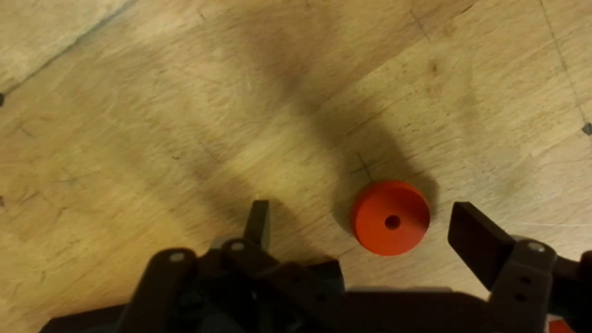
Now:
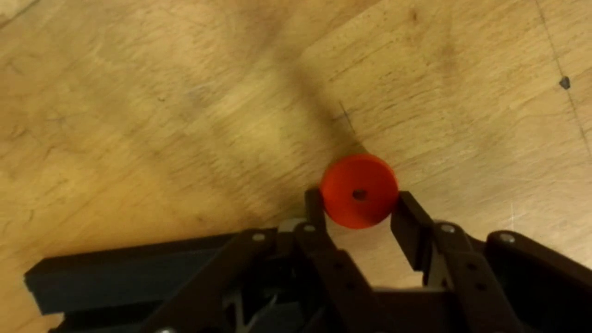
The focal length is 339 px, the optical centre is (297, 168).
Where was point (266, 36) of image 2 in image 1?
[283, 92]
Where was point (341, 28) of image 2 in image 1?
[359, 82]
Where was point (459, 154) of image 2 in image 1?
[480, 202]
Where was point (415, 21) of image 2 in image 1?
[435, 72]
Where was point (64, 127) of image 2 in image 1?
[75, 188]
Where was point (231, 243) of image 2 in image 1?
on the gripper
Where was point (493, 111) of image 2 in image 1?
[515, 158]
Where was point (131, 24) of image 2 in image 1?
[145, 84]
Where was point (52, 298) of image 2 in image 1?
out of view
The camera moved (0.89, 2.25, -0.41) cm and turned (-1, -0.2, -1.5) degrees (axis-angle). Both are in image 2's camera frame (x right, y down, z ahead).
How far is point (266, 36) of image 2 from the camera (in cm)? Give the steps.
Match in image 1: (283, 92)
Lens distortion: small
With the camera's turn undone = (283, 92) rotated by (1, 0.2, 1.5) degrees = (286, 85)
Parallax in y = 85 - 36 = 49 px
Pixels from centre = 85 - 168 = -83 px
Depth = (focal length · move down - pixels from centre · move ahead) / parallax = (339 · 2.25 - (-83) · (-0.41)) / 49 = (762.75 - 34.03) / 49 = 728.72 / 49 = 14.9 cm
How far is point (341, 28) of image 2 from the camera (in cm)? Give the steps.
Match in image 1: (359, 82)
Lens distortion: small
With the camera's turn undone = (359, 82) rotated by (1, 0.2, 1.5) degrees = (363, 77)
Parallax in y = 77 - 28 = 49 px
Pixels from centre = 77 - 168 = -91 px
Depth = (focal length · move down - pixels from centre · move ahead) / parallax = (339 · 2.25 - (-91) · (-0.41)) / 49 = (762.75 - 37.31) / 49 = 725.44 / 49 = 14.8 cm
